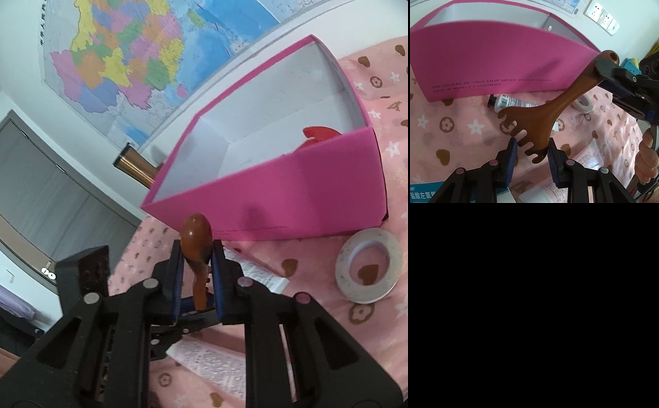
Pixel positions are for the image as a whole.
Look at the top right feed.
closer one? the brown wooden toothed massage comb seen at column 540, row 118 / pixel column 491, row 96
brown wooden toothed massage comb seen at column 540, row 118

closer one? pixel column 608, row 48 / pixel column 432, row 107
pixel column 432, row 107

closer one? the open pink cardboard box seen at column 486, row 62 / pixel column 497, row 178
pixel column 497, row 178

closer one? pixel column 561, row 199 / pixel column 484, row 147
pixel column 561, row 199

